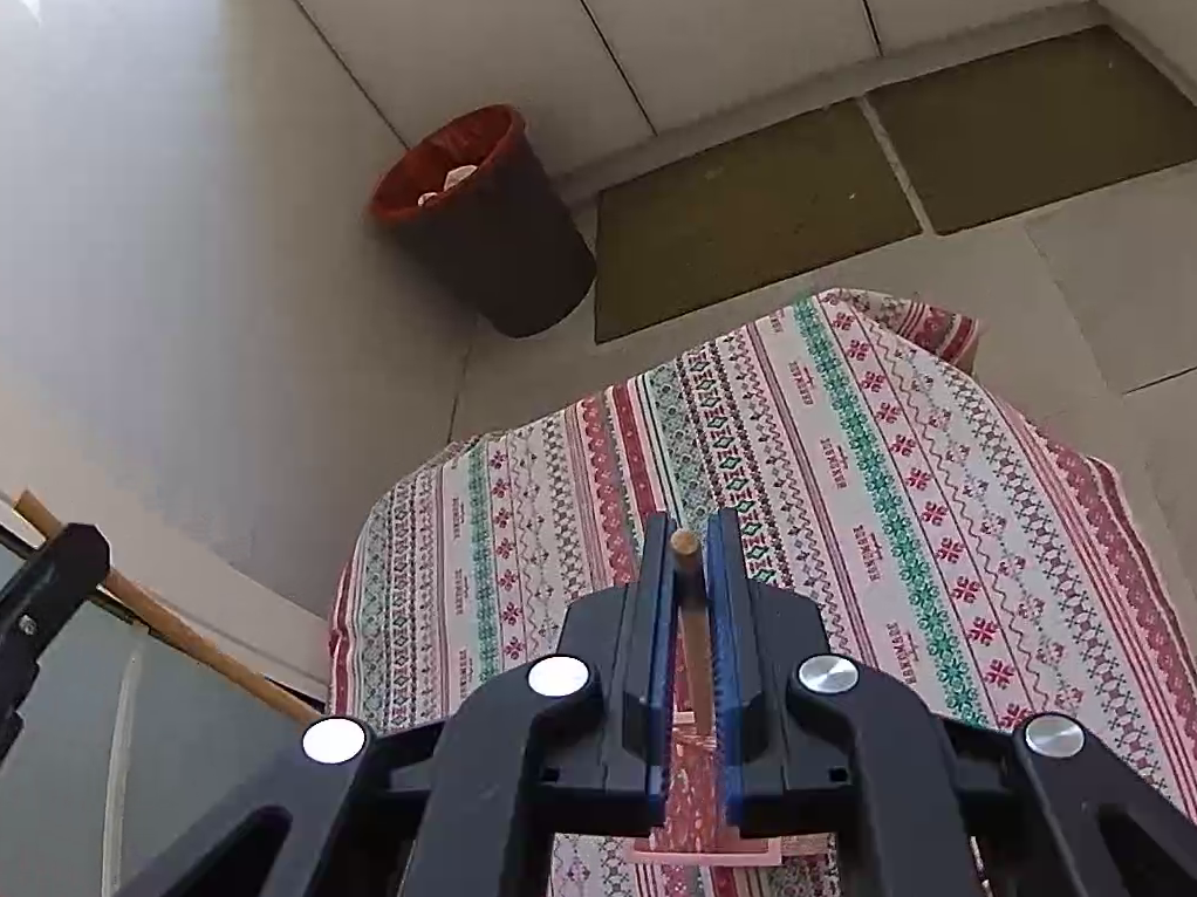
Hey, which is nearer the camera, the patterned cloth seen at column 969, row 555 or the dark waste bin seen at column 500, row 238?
the patterned cloth
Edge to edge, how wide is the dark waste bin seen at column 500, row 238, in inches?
8.9 inches
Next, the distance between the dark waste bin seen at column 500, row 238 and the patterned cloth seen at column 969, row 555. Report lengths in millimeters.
792 millimeters
